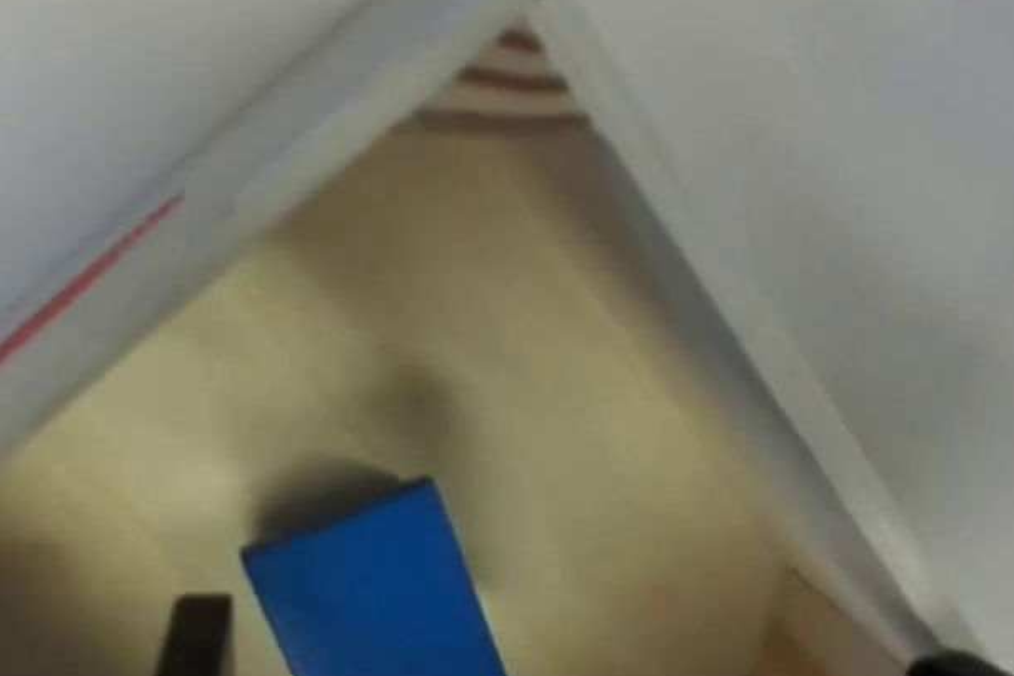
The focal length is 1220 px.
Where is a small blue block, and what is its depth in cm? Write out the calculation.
Location: (359, 581)
Edge pixels: (286, 654), (470, 581)
Size in the image = sqrt((470 - 286)**2 + (654 - 581)**2) = 198 px
Real size ~ 2.9 cm
Depth = focal length * real size / size in the image = 1220 * 2.9 / 198 = 17.9 cm
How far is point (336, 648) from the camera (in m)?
0.180
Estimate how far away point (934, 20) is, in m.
0.178
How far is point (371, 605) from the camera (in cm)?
17.9
